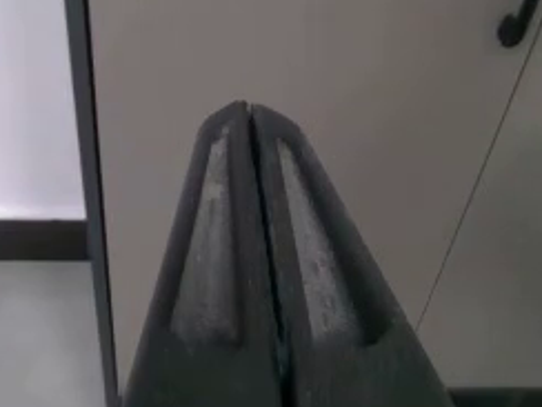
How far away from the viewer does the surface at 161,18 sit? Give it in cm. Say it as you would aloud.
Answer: Thirty-one centimetres.
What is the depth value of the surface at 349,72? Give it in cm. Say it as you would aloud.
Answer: Thirty-four centimetres.
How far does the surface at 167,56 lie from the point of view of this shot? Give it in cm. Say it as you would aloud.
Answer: Thirty-two centimetres.
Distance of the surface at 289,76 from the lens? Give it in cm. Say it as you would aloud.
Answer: Thirty-four centimetres.
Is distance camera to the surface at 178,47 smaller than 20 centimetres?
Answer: No.
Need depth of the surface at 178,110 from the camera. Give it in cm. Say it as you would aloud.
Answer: Thirty-five centimetres.
